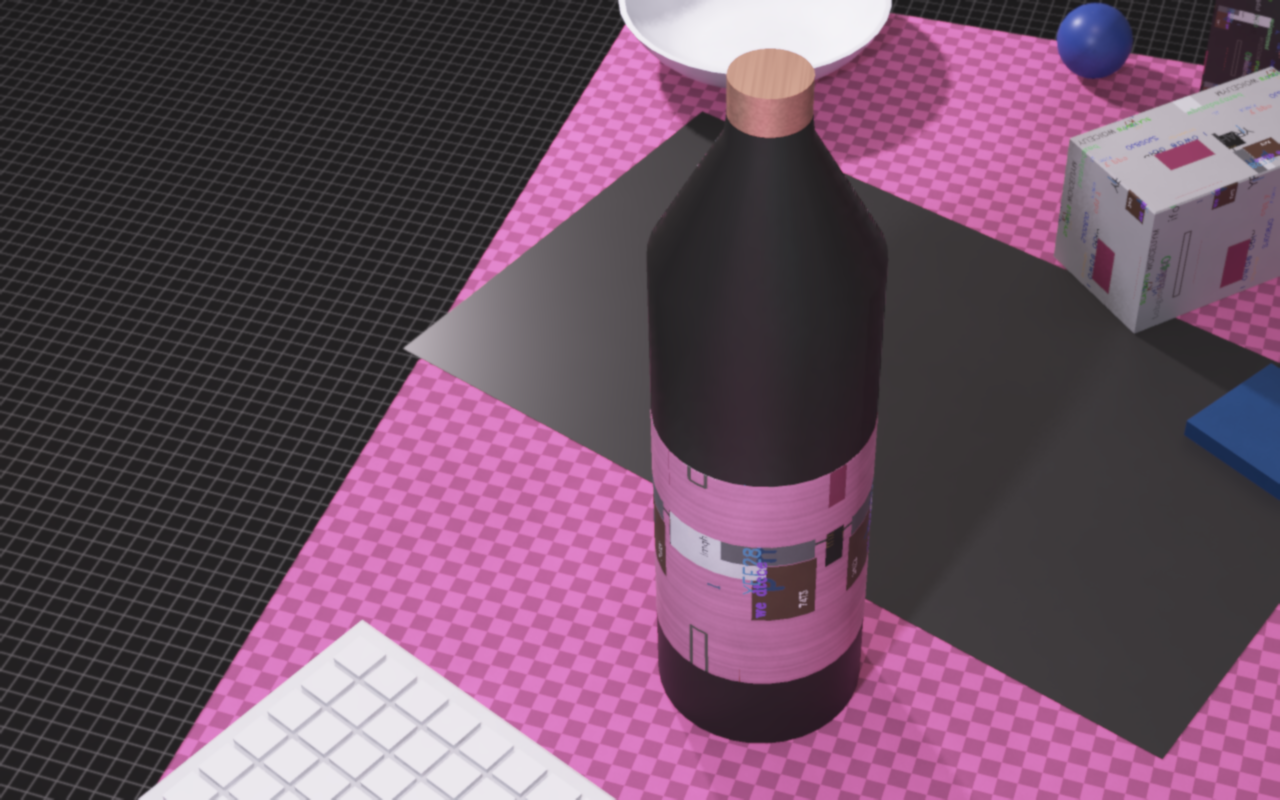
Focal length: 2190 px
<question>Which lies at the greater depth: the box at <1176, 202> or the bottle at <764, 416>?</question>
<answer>box</answer>
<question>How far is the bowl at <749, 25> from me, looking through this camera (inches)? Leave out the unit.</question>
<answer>51.5</answer>
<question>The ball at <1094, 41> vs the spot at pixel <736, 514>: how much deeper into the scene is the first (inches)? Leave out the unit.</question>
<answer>16.0</answer>
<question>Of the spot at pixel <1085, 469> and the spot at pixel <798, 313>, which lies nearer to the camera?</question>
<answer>spot at pixel <798, 313></answer>
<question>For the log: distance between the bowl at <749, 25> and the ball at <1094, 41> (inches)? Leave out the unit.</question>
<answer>8.1</answer>
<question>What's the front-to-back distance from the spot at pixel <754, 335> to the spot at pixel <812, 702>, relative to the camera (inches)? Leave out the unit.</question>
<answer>5.8</answer>
